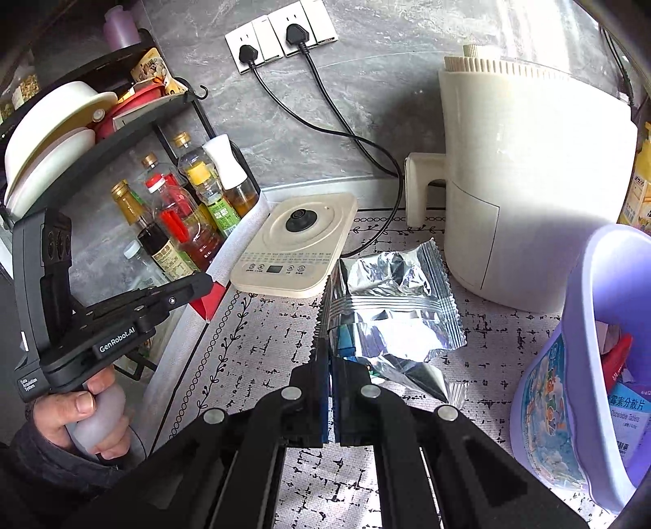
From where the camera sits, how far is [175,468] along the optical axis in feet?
0.15

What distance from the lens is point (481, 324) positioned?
23.9cm

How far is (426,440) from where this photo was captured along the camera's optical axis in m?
0.06

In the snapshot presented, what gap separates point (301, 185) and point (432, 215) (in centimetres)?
25.4

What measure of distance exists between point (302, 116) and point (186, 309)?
36.7 centimetres

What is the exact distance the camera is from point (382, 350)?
0.354 feet

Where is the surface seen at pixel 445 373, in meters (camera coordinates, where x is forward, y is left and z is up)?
(0.220, -0.122, -0.096)

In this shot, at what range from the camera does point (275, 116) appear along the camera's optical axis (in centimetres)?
36.5

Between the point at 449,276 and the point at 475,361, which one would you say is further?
the point at 449,276

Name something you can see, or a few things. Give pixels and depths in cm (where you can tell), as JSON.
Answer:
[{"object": "purple bin", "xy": [586, 325]}, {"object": "black rack", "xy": [139, 125], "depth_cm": 24.8}, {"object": "red wrapper", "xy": [209, 303], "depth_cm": 18.8}, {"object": "silver foil snack bag", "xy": [390, 305], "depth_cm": 11.6}]

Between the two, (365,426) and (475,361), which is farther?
(475,361)

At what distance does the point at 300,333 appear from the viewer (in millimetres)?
307

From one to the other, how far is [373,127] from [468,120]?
0.24 meters

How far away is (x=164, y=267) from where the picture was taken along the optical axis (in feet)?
1.33

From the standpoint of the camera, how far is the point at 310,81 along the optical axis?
299mm

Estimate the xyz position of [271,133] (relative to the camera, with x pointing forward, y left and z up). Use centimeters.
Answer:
(39.5, 9.7, 26.5)

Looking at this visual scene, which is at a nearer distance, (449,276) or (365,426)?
(365,426)

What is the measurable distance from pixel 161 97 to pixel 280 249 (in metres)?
0.38
